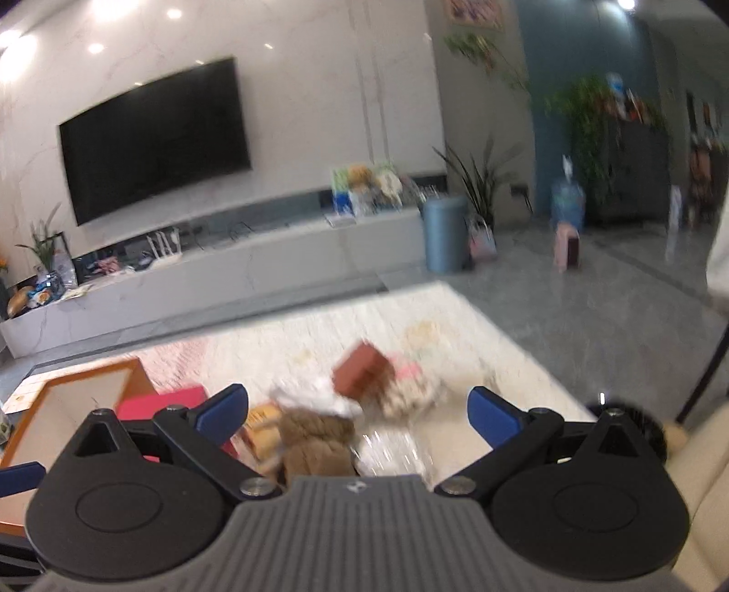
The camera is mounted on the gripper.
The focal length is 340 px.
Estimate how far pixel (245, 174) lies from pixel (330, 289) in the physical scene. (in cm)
78 cm.
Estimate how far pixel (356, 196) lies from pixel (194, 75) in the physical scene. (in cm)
111 cm.
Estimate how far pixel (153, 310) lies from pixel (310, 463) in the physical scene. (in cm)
171 cm.
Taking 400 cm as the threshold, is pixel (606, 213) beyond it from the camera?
Nope.
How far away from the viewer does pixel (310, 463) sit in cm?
29 cm.
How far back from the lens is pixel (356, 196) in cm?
175 cm.
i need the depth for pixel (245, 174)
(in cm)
167 cm.
